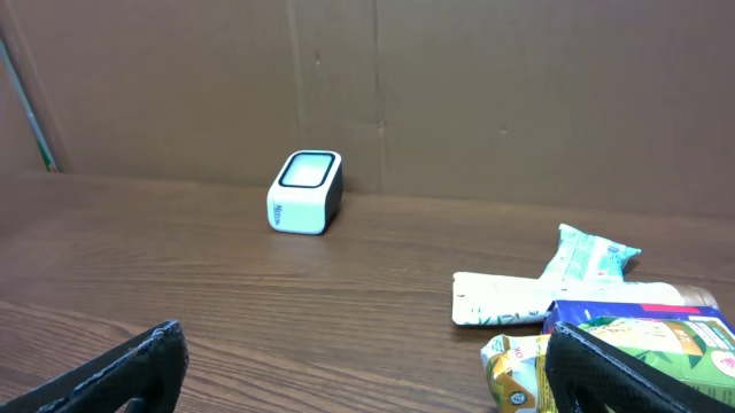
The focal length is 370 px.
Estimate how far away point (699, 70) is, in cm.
46.2
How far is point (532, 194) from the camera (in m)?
0.59
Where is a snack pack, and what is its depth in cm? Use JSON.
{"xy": [523, 369], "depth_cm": 21.8}
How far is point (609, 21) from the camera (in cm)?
46.8
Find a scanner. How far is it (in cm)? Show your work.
Pixel: (306, 192)
Edge pixels: (268, 192), (342, 192)
Size in the image = 342 - 268 = 74 px
True size ≈ 11.3 cm
Depth = focal length * true size / size in the image = 370 * 11.3 / 74 = 56.5 cm
